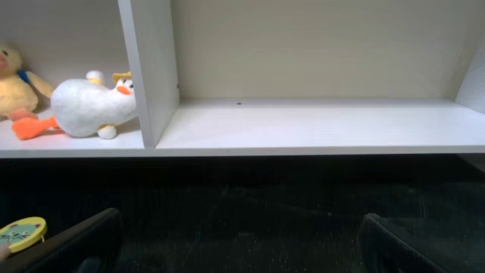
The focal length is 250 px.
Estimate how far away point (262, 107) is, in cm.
44.6
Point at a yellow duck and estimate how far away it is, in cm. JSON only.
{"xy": [19, 99], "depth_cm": 37.4}
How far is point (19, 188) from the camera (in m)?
0.394
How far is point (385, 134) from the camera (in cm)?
34.8
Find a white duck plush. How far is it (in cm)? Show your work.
Location: (92, 107)
Edges: (74, 80), (74, 136)
Span in pixels = 136 - 80 = 56 px
Real span: about 7.3 cm
Depth = focal length * real span / span in pixels = 250 * 7.3 / 56 = 32.6 cm
